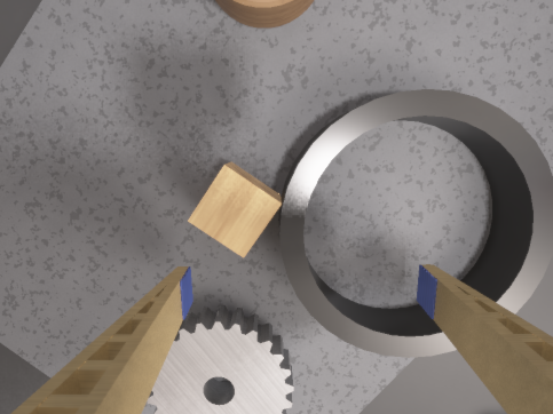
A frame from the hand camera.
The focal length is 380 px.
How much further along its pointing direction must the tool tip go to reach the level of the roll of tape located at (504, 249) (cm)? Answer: 0.8 cm
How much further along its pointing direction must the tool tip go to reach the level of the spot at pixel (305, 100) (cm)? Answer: 2.2 cm
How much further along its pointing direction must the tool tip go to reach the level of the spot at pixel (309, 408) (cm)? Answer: 1.6 cm
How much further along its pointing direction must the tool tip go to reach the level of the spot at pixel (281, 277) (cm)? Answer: 1.9 cm
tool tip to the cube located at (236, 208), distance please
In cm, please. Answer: 3.7 cm
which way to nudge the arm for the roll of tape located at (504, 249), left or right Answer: Right
